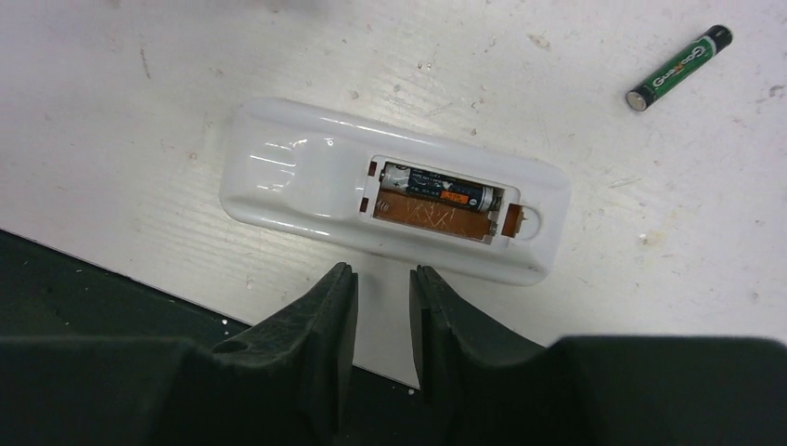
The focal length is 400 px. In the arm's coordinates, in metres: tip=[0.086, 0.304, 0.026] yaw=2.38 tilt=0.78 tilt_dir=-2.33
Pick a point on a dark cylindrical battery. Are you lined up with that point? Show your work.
Dark cylindrical battery: pixel (414, 181)
Where the gripper would land if lowered vertically: (383, 260)
Gap right in the image ~ 0.012 m
Gap up in the image ~ 0.034 m
Image right, in the arm's axes = (cos(yaw), sin(yaw)) = (cos(2.38), sin(2.38)) = (-0.724, 0.690)
Image up, in the arm's axes = (-sin(yaw), cos(yaw)) = (-0.690, -0.724)
Move = gap right * image right + gap up * image up = 0.012 * (-0.724, 0.690) + 0.034 * (-0.690, -0.724) = (-0.032, -0.016) m
Target = tip + move = (0.086, 0.304) + (-0.032, -0.016) = (0.054, 0.288) m
Length of the move = sqrt((-0.032)**2 + (-0.016)**2) = 0.036 m
Lined up (within 0.02 m)? 0.036 >= 0.02, so no
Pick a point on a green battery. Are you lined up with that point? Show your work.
Green battery: pixel (703, 48)
Where the gripper would land if lowered vertically: (383, 260)
Gap right in the image ~ 0.126 m
Gap up in the image ~ 0.087 m
Image right, in the arm's axes = (cos(yaw), sin(yaw)) = (cos(2.38), sin(2.38)) = (-0.724, 0.690)
Image up, in the arm's axes = (-sin(yaw), cos(yaw)) = (-0.690, -0.724)
Move = gap right * image right + gap up * image up = 0.126 * (-0.724, 0.690) + 0.087 * (-0.690, -0.724) = (-0.151, 0.024) m
Target = tip + move = (0.086, 0.304) + (-0.151, 0.024) = (-0.065, 0.328) m
Length of the move = sqrt((-0.151)**2 + 0.024**2) = 0.153 m
Lined up (within 0.02 m)? 0.153 >= 0.02, so no
